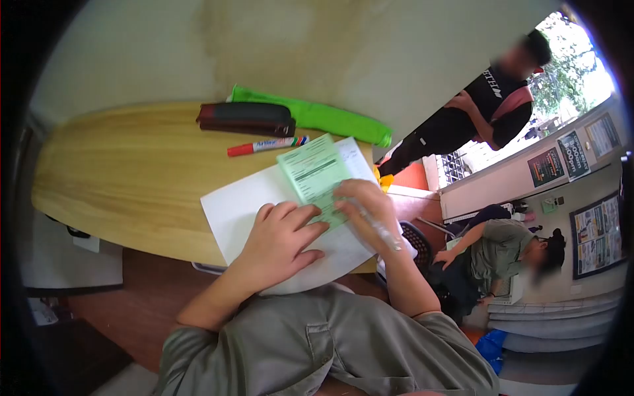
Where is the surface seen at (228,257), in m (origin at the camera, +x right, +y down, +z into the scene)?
(-0.145, 0.079, 0.273)

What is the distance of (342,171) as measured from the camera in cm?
35.2

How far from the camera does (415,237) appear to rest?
1.132m

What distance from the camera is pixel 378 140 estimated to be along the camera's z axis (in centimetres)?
39.3

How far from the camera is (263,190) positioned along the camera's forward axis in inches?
11.97

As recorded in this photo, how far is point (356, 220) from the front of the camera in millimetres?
280

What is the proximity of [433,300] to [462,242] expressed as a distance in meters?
0.959

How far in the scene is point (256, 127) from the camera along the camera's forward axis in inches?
12.54

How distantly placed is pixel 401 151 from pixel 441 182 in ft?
3.019

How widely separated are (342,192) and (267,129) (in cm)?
17.2

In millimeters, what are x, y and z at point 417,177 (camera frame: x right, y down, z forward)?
(909, -269, 1855)

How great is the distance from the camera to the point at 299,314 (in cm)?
22.9

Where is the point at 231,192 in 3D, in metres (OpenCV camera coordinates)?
(-0.145, -0.019, 0.292)

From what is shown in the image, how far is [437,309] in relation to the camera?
30.5 centimetres

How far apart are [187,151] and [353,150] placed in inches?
11.91

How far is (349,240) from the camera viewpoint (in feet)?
1.070

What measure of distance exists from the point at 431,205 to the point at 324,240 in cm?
169.9

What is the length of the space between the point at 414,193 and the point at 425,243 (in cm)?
67.6
